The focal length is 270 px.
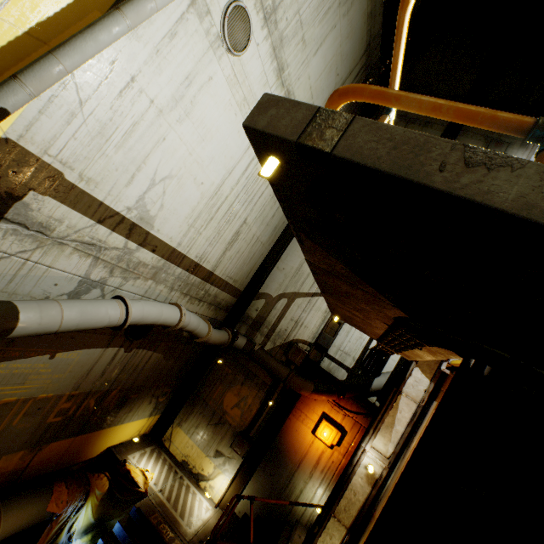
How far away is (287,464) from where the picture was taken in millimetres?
8680

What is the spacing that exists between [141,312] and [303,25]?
7.68 metres

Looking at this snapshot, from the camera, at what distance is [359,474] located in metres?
5.97

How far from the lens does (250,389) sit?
9.71 metres

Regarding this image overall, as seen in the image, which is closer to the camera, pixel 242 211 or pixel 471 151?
pixel 471 151

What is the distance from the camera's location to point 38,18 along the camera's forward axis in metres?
3.21

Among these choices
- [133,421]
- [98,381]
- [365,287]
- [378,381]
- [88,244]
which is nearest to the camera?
[365,287]

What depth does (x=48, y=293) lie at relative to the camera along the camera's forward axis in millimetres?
4797

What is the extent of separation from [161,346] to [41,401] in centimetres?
292

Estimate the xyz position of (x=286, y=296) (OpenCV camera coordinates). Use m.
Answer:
(0.57, 0.93, 10.41)

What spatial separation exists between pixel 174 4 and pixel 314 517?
488 inches

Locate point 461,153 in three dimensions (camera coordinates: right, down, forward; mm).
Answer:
(722, -451, 1034)

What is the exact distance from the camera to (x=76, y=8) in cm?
342

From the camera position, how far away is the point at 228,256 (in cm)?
877

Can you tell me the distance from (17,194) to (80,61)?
199 cm

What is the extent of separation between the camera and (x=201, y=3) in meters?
4.56

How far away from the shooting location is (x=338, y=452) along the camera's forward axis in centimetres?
839

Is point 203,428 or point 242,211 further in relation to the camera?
point 203,428

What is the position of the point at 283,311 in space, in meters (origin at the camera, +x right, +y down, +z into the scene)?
(0.43, 1.49, 10.26)

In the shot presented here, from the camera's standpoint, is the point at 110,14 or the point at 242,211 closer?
the point at 110,14

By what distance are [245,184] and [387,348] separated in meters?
5.57

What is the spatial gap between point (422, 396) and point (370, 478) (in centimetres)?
212

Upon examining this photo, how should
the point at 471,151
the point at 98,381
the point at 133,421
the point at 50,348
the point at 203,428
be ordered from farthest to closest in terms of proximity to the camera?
the point at 203,428, the point at 133,421, the point at 98,381, the point at 50,348, the point at 471,151
